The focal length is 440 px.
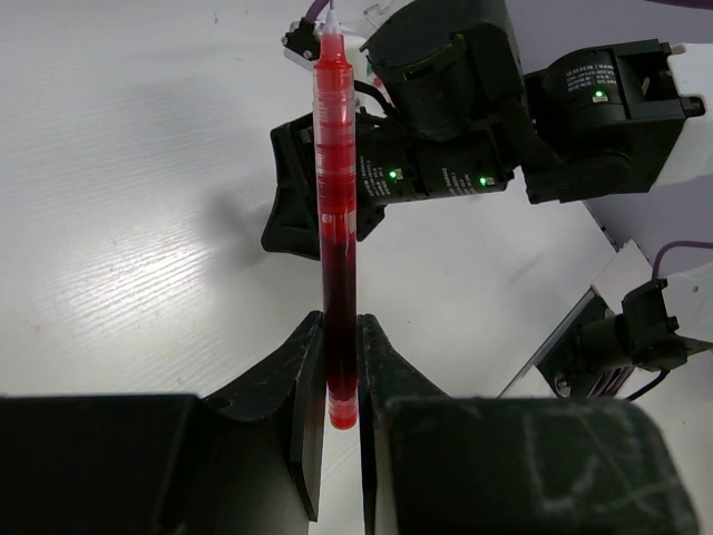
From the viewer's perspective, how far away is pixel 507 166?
0.853ft

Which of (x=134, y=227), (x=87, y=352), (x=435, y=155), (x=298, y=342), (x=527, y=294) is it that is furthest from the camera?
(x=527, y=294)

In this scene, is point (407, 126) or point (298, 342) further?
point (407, 126)

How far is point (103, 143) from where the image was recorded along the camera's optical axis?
1.155 feet

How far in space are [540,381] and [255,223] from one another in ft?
1.210

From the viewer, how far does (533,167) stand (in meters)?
0.242

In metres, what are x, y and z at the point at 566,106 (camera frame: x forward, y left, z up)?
(0.235, -0.113, 0.091)

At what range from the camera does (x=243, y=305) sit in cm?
36.3

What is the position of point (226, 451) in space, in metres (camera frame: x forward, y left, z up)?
(0.048, 0.015, -0.020)

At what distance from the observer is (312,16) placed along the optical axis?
0.933ft

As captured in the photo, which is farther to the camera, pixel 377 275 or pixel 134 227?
pixel 377 275

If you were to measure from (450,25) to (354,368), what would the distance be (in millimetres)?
169

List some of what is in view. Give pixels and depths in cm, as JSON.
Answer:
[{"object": "pen", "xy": [335, 201], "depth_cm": 10.6}]

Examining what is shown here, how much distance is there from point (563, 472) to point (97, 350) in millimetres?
334

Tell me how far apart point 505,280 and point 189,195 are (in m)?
0.377

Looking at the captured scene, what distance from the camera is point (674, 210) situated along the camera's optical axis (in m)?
0.691

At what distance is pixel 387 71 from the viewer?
21.5cm

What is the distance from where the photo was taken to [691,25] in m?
0.590
